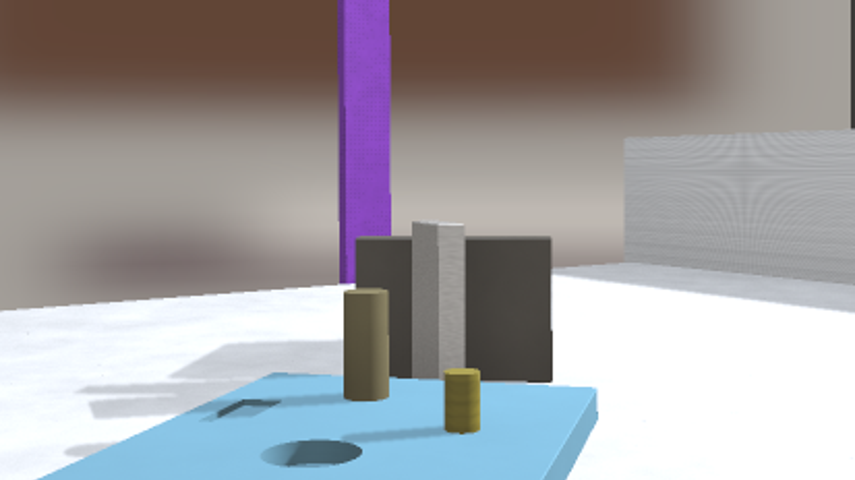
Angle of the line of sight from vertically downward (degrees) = 86°
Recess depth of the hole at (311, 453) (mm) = 9 mm
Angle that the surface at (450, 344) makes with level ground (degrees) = 90°
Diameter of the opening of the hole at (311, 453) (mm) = 36 mm
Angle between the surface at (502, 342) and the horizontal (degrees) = 90°
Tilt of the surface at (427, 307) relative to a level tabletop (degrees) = 90°
